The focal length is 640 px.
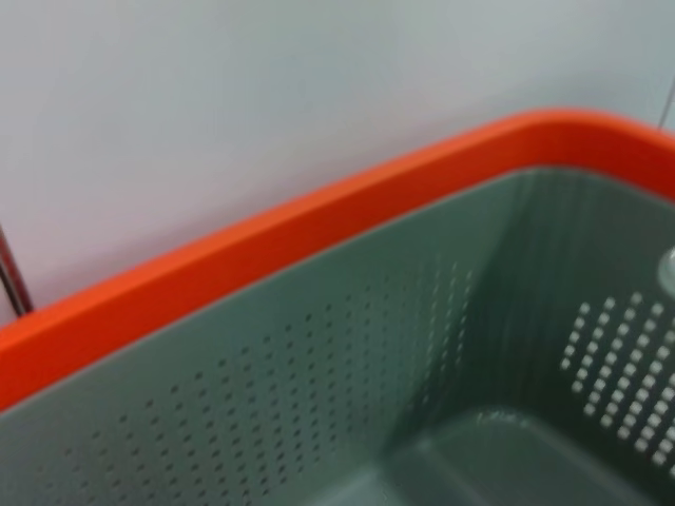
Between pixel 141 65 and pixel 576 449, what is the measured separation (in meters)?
0.312

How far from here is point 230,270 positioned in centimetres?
22.8

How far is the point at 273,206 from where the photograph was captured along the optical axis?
9.81 inches

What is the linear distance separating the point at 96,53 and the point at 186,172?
0.165 feet

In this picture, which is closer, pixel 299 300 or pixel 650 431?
pixel 299 300

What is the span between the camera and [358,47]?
0.233m

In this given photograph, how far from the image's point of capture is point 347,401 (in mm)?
316

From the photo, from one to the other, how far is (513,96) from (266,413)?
0.188 m

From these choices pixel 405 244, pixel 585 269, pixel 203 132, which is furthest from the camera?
pixel 585 269

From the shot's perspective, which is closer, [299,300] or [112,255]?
[112,255]

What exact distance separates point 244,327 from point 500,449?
7.92 inches

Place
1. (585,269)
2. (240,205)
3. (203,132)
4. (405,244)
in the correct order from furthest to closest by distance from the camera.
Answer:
(585,269) → (405,244) → (240,205) → (203,132)

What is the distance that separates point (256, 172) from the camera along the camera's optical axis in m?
0.235

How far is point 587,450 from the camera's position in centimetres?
36.2

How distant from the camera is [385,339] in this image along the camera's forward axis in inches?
12.06

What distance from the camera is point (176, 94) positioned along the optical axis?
0.650 feet

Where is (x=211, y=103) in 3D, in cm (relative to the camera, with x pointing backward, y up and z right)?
(-20.8, 5.0, -3.8)

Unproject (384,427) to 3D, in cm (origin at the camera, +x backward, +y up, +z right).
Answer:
(-35.0, -9.3, 2.9)

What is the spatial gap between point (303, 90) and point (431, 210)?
80 mm

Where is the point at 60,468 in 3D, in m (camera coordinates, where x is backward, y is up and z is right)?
(-0.227, -0.074, -0.094)

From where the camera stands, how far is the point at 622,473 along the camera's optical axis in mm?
351

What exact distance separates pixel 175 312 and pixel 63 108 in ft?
0.253

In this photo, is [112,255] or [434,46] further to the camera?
[434,46]
